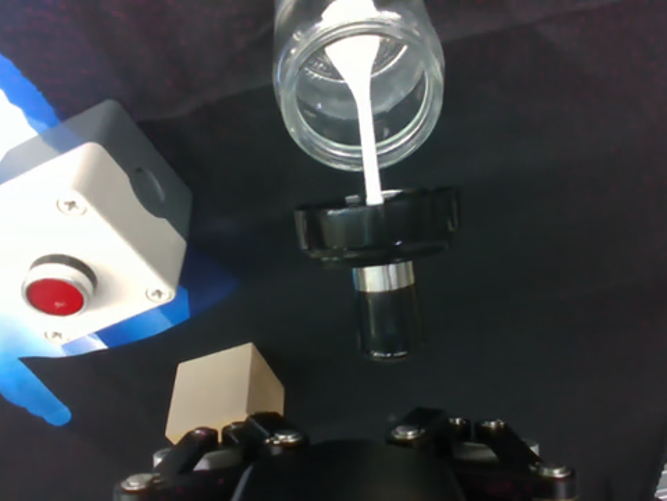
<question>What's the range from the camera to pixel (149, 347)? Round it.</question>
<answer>I'd estimate 45 centimeters.</answer>
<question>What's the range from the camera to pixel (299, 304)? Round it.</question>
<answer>I'd estimate 43 centimeters.</answer>
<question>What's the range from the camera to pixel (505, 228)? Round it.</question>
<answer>I'd estimate 40 centimeters.</answer>
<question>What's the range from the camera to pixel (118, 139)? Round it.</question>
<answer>I'd estimate 31 centimeters.</answer>
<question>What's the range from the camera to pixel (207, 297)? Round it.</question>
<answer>I'd estimate 42 centimeters.</answer>
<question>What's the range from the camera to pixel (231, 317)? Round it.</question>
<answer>I'd estimate 44 centimeters.</answer>
